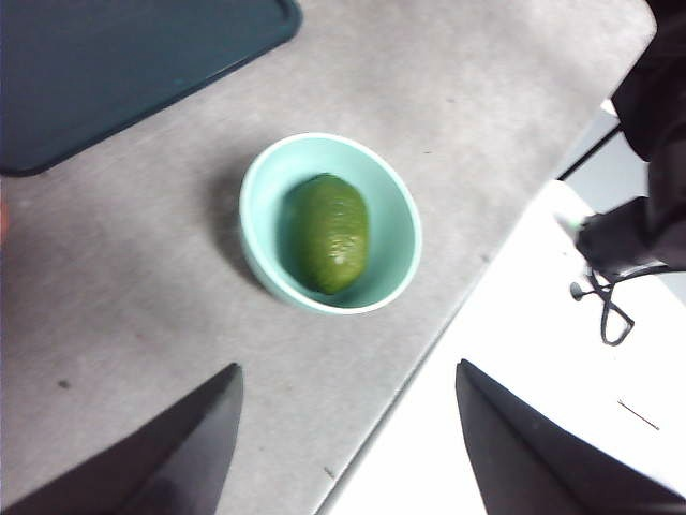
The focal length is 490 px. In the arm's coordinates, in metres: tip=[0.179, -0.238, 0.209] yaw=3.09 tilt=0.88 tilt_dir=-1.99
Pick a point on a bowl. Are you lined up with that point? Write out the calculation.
Bowl: pixel (265, 189)
Going straight down, the gripper lands at: (219, 442)
Offset right in the image ≈ 0.008 m
Offset up in the image ≈ 0.162 m
Image right, in the arm's axes = (cos(yaw), sin(yaw)) = (cos(3.09), sin(3.09)) = (-0.999, 0.052)
Image up, in the arm's axes = (-sin(yaw), cos(yaw)) = (-0.052, -0.999)
Move = offset right × image right + offset up × image up = 0.008 × (-0.999, 0.052) + 0.162 × (-0.052, -0.999) = (-0.016, -0.161) m
Target = tip + move = (0.179, -0.238) + (-0.016, -0.161) = (0.163, -0.399) m
Length of the move = √((-0.016)² + (-0.161)²) = 0.162 m
Lined up (within 0.02 m)? 0.162 ≥ 0.02, so no
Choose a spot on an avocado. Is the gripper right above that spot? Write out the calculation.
Avocado: pixel (329, 232)
Going straight down, the gripper lands at: (219, 442)
Offset right in the image ≈ 0.046 m
Offset up in the image ≈ 0.122 m
Image right, in the arm's axes = (cos(yaw), sin(yaw)) = (cos(3.09), sin(3.09)) = (-0.999, 0.052)
Image up, in the arm's axes = (-sin(yaw), cos(yaw)) = (-0.052, -0.999)
Move = offset right × image right + offset up × image up = 0.046 × (-0.999, 0.052) + 0.122 × (-0.052, -0.999) = (-0.052, -0.119) m
Target = tip + move = (0.179, -0.238) + (-0.052, -0.119) = (0.127, -0.357) m
Length of the move = √((-0.052)² + (-0.119)²) = 0.130 m
Lined up (within 0.02 m)? 0.130 ≥ 0.02, so no
